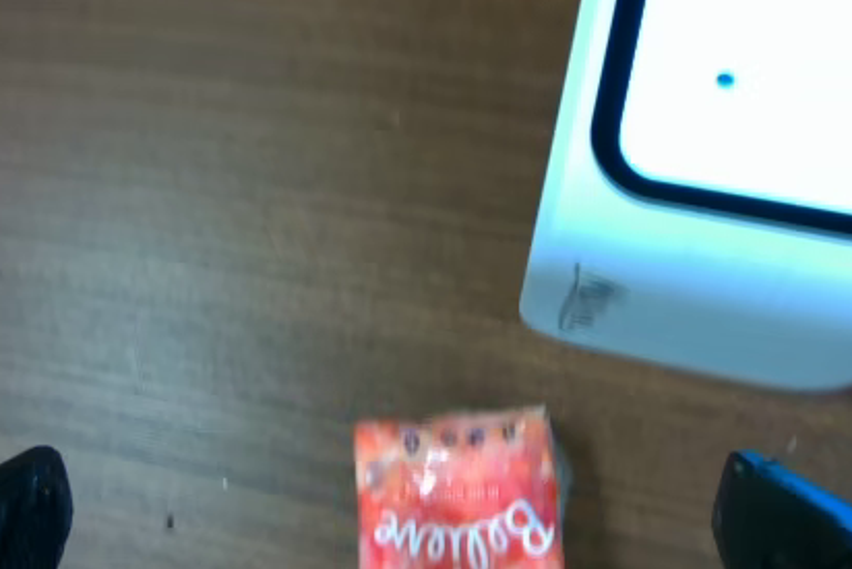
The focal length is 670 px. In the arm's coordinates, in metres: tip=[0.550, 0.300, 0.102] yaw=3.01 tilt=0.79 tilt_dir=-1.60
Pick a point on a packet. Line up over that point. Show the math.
Packet: at (462, 474)
Going straight down, the gripper lands at: (425, 482)
Offset right in the picture: about 0.009 m
Offset up in the picture: about 0.002 m
Picture right, in the arm's axes = (cos(yaw), sin(yaw)) = (cos(3.01), sin(3.01)) = (-0.991, 0.131)
Picture up, in the arm's axes = (-sin(yaw), cos(yaw)) = (-0.131, -0.991)
Move = offset right * picture right + offset up * picture up = 0.009 * (-0.991, 0.131) + 0.002 * (-0.131, -0.991) = (-0.009, -0.001) m
Goal = tip + move = (0.550, 0.300) + (-0.009, -0.001) = (0.541, 0.299) m
Length of the move = sqrt((-0.009)^2 + (-0.001)^2) = 0.009 m
Already lined up (within 0.02 m)? 0.009 < 0.02, so yes
